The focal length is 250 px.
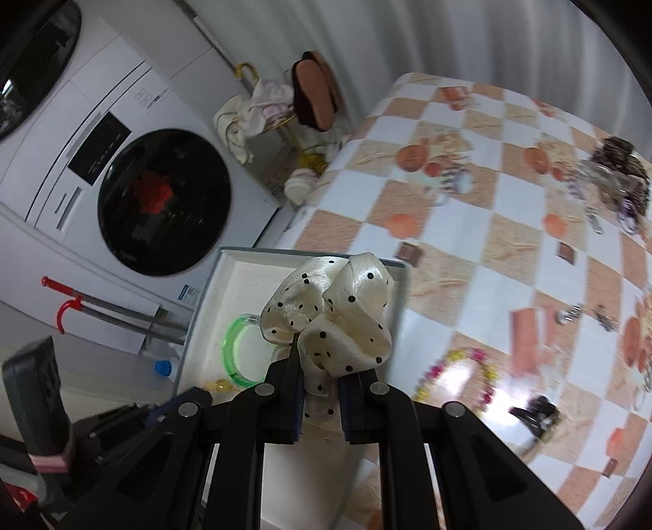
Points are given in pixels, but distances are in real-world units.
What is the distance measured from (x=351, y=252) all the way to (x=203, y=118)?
792 mm

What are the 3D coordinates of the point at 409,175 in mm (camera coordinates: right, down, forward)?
(105, -120, 262)

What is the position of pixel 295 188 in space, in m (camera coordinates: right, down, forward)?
(-0.081, -0.309, 0.823)

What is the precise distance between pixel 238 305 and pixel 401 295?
18.2 cm

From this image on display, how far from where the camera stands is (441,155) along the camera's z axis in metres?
0.257

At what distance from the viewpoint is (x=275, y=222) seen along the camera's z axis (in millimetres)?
1126

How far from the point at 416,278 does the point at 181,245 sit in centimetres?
81.0

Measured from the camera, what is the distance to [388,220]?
0.250 meters

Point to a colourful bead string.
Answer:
(456, 367)

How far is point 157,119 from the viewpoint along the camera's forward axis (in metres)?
0.527

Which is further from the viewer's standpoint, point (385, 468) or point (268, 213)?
point (268, 213)

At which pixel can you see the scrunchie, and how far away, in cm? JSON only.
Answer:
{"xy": [330, 321], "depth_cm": 9.6}

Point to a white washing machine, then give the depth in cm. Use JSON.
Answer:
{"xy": [162, 200], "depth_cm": 65.9}

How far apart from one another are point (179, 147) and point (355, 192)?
2.223ft

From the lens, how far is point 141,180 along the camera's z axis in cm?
57.3

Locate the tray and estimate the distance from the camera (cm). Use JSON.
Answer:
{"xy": [212, 309], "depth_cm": 27.8}

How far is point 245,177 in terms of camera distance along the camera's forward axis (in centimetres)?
89.5

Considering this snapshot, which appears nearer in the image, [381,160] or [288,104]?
[381,160]

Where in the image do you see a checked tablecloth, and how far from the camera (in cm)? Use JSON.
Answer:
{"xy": [489, 253], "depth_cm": 19.7}

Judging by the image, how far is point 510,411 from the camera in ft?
0.455

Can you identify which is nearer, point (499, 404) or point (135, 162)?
point (499, 404)

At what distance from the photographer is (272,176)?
49.43 inches
